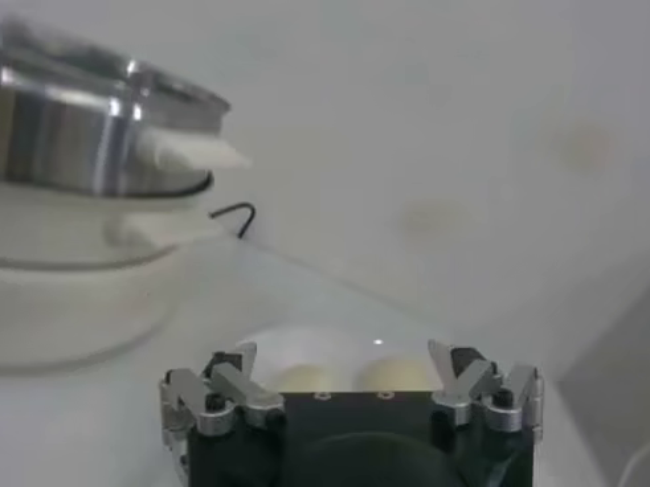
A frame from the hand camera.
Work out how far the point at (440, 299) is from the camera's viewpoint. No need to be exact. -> approximately 67 cm
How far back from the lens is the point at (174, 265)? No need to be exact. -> approximately 39 cm
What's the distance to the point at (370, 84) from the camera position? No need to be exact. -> approximately 61 cm
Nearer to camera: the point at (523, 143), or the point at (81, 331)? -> the point at (81, 331)
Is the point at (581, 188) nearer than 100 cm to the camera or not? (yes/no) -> yes
